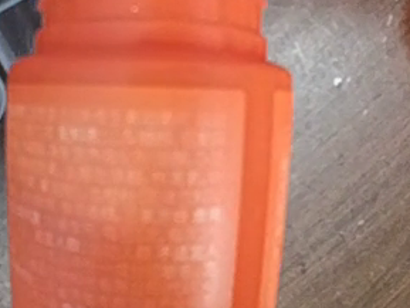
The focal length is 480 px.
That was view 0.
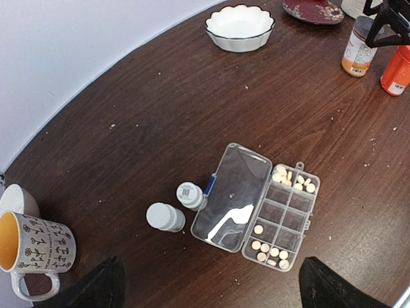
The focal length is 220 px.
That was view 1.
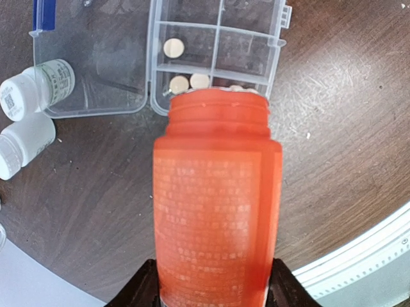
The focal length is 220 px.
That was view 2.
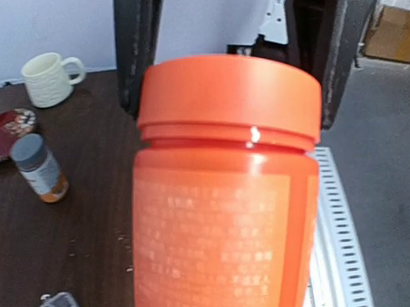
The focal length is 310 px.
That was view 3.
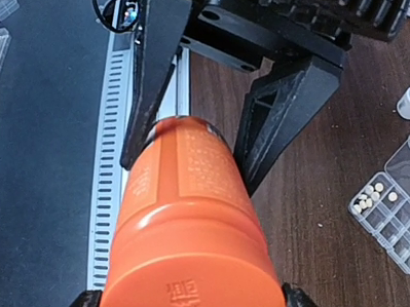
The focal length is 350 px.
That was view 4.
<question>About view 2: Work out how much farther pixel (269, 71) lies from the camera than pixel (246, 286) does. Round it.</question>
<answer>~5 centimeters</answer>
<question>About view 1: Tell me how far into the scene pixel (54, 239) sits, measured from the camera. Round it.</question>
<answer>~25 centimeters</answer>
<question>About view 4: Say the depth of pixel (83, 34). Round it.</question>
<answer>~53 centimeters</answer>
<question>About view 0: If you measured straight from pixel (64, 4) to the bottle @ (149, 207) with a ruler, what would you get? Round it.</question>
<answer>~4 centimeters</answer>
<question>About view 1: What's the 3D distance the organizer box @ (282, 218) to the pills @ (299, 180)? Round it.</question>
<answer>~6 centimeters</answer>
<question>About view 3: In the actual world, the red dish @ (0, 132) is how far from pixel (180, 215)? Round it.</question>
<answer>~65 centimeters</answer>
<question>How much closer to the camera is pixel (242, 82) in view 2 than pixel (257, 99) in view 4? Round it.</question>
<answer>7 centimeters</answer>
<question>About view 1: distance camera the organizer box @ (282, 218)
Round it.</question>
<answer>~26 centimeters</answer>
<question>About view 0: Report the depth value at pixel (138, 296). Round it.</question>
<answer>~7 centimeters</answer>
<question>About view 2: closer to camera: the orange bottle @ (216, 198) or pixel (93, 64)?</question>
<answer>the orange bottle @ (216, 198)</answer>
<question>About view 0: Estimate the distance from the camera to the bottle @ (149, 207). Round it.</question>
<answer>~7 centimeters</answer>
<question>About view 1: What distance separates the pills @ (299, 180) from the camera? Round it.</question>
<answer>~27 centimeters</answer>
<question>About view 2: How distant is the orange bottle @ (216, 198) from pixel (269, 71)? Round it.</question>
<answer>~9 centimeters</answer>
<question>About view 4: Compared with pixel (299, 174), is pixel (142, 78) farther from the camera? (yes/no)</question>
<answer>no</answer>
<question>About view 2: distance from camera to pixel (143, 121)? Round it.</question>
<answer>~14 centimeters</answer>
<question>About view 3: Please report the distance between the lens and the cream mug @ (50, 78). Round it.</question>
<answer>~56 centimeters</answer>
